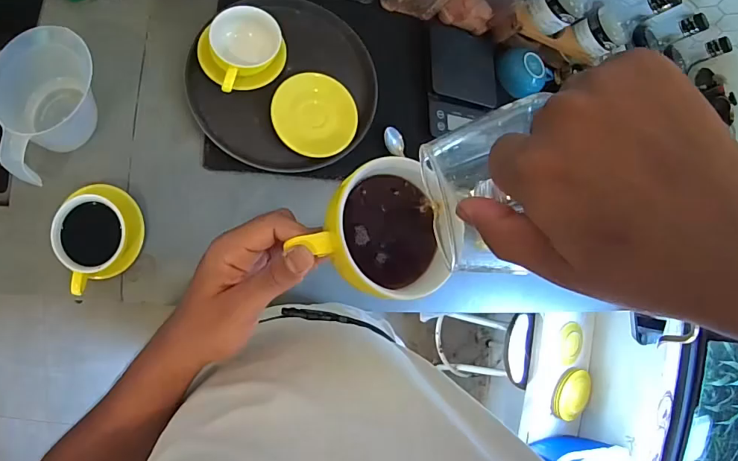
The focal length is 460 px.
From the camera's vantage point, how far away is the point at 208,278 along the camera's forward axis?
0.932 ft

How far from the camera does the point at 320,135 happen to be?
62.6cm

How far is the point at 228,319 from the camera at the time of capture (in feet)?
0.920

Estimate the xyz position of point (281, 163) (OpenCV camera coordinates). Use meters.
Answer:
(-0.117, -0.092, 0.613)

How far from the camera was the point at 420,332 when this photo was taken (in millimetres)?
1621

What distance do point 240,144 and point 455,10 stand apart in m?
0.449

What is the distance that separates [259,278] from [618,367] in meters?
1.223

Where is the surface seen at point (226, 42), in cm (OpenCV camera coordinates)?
(-18.1, -25.8, 56.0)

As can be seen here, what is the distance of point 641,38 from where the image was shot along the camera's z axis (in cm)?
72.0

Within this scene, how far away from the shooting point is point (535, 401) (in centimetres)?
114.6

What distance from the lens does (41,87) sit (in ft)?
1.502

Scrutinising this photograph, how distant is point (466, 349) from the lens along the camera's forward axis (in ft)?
5.380

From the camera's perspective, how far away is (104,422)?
11.02 inches

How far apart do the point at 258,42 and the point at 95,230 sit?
12.99 inches

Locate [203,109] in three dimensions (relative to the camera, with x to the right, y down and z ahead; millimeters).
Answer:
(-217, -167, 576)
